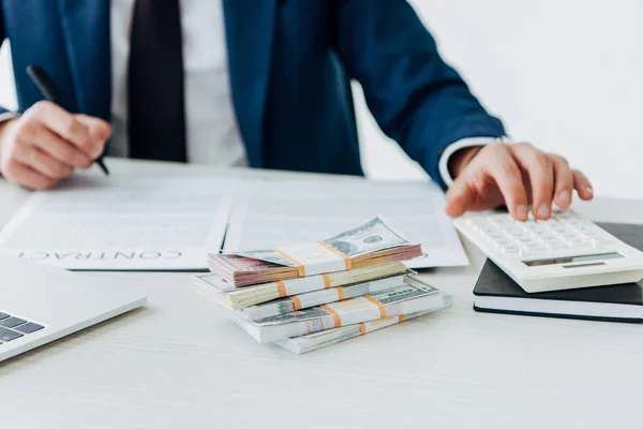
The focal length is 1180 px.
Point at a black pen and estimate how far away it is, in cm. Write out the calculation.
Pixel: (53, 97)
Edge pixels: (31, 64), (108, 174)
Span in pixels = √((108 - 31)² + (174 - 64)²) = 134 px
True span ≈ 14.1 cm
Depth = focal length × true span / span in pixels = 1180 × 14.1 / 134 = 124.2 cm
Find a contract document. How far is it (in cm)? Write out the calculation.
Pixel: (342, 212)
Edge pixels: (233, 210), (451, 223)
Span in pixels = √((451 - 233)² + (223 - 210)²) = 218 px
True span ≈ 19.9 cm
Depth = focal length × true span / span in pixels = 1180 × 19.9 / 218 = 107.7 cm
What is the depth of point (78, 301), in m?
0.874
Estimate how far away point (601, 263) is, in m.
0.893
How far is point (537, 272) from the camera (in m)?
0.874
